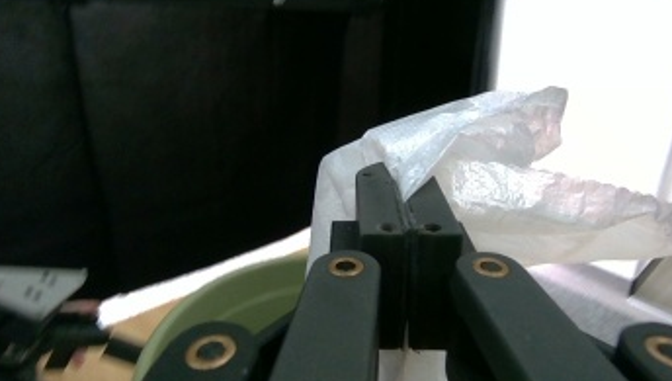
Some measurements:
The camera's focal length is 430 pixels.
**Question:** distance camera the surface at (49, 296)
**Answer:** I'd say 354 mm.

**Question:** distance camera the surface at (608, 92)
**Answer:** I'd say 1471 mm.

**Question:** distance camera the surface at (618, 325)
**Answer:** I'd say 1453 mm.

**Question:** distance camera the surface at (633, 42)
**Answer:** I'd say 1372 mm.

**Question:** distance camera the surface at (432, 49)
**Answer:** I'd say 1510 mm.

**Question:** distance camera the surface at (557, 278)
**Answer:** I'd say 1708 mm.

